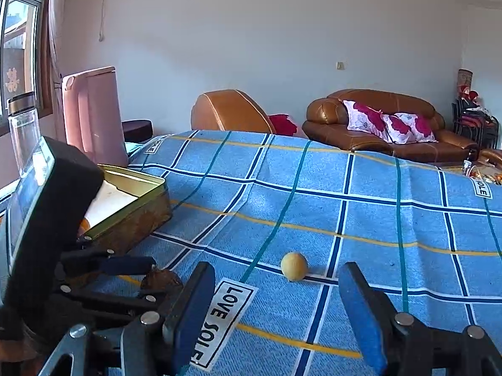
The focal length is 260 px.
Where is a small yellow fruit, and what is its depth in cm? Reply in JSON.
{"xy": [294, 264], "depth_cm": 23.6}
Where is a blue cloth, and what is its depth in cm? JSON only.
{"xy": [458, 258], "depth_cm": 25.4}
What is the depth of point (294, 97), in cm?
260.8
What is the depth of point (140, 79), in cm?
202.1
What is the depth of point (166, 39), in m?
1.93
